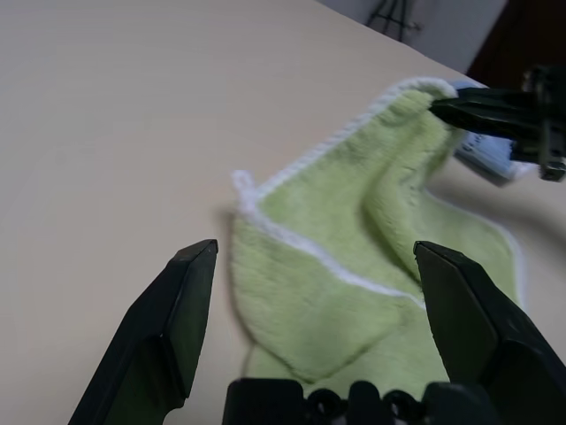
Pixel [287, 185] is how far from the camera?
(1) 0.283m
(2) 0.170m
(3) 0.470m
1
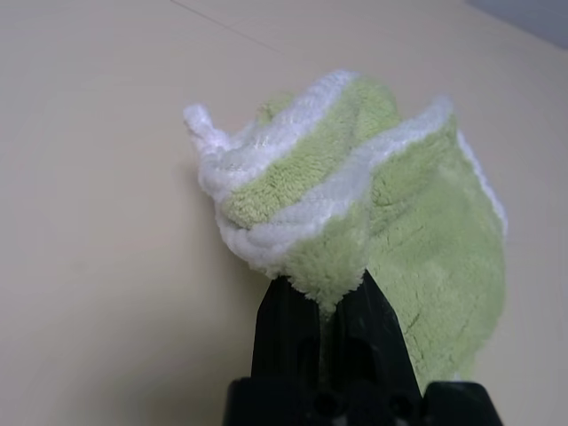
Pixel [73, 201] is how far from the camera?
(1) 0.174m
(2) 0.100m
1
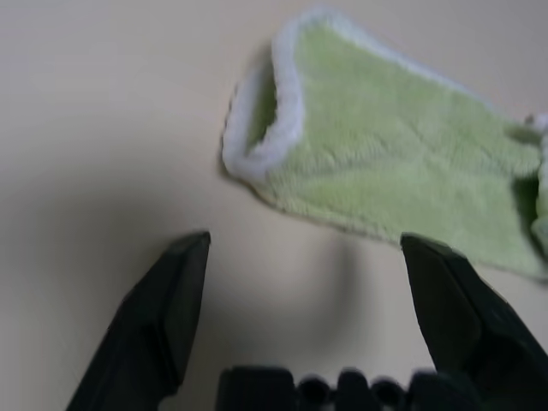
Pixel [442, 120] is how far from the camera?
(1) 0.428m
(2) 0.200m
2
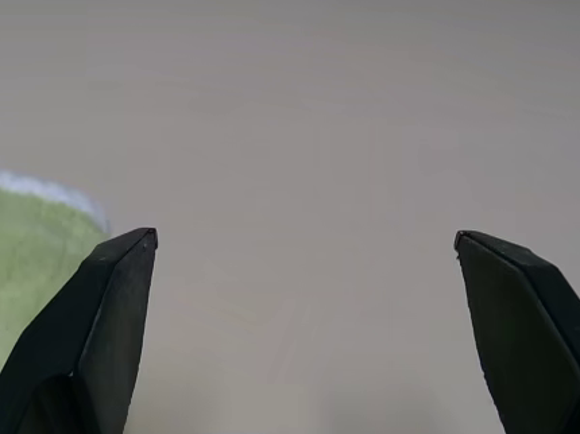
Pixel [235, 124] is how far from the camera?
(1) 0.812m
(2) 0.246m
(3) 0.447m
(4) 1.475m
3
